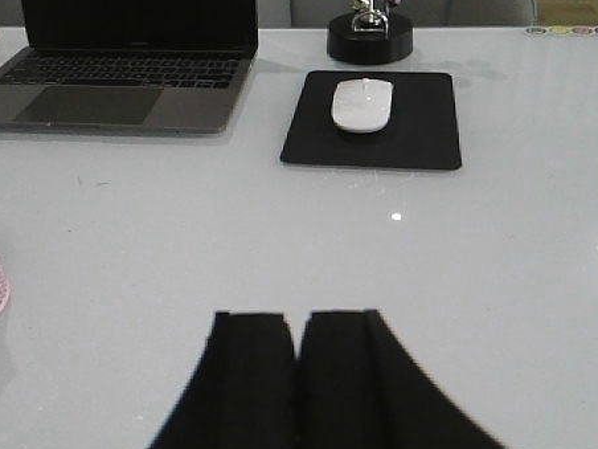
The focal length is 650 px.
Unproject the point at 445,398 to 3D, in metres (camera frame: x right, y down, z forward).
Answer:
(0.019, 0.023, 0.089)

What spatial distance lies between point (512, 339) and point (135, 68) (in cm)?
53.2

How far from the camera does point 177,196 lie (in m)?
0.555

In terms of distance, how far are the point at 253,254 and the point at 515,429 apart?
0.703ft

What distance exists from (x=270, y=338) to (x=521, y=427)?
301 mm

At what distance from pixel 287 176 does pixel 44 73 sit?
36.4cm

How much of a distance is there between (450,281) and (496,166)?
0.163 m

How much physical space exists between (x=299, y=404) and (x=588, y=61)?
76.0 cm

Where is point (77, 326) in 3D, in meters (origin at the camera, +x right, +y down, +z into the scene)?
(-0.147, 0.067, 0.436)

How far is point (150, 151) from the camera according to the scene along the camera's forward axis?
0.615 metres

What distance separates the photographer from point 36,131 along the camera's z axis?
65.4cm

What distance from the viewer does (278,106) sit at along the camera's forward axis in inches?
26.88

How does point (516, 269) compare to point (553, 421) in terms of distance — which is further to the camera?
point (516, 269)

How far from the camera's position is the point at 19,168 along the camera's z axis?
59.9 cm

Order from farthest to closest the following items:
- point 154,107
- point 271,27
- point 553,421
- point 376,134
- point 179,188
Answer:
point 271,27 → point 154,107 → point 376,134 → point 179,188 → point 553,421

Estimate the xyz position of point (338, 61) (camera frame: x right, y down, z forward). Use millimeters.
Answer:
(47, -197, 778)

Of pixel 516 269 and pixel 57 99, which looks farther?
pixel 57 99

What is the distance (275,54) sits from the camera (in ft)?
2.608

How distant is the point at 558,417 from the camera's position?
37.0 centimetres

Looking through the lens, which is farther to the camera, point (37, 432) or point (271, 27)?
point (271, 27)

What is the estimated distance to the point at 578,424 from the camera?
366 millimetres

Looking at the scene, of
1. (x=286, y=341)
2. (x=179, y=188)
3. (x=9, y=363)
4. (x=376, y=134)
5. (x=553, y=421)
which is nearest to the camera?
(x=286, y=341)

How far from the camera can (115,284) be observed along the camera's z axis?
46.8 centimetres
